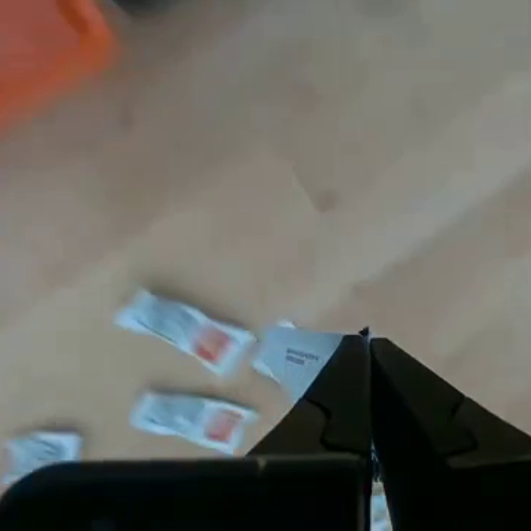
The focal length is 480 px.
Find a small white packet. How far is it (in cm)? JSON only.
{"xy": [42, 449], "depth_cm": 23.8}
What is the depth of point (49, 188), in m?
0.20
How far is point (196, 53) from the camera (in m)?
0.20
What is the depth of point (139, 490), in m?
0.04
